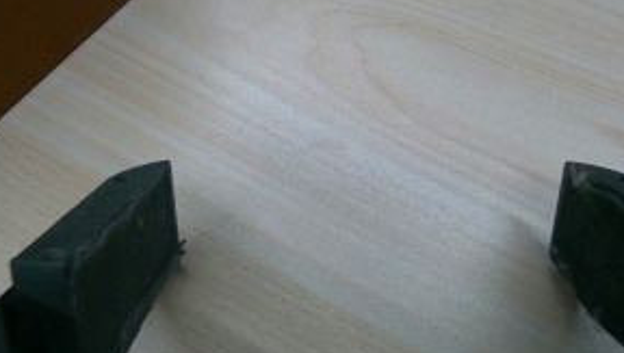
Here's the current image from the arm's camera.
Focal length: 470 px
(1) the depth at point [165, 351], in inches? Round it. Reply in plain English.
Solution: Around 4 inches.
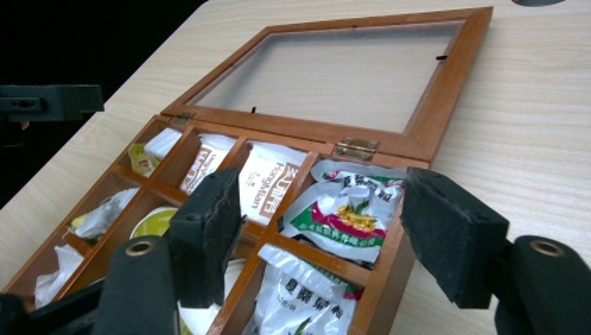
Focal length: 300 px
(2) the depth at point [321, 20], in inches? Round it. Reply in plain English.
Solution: Around 15 inches.
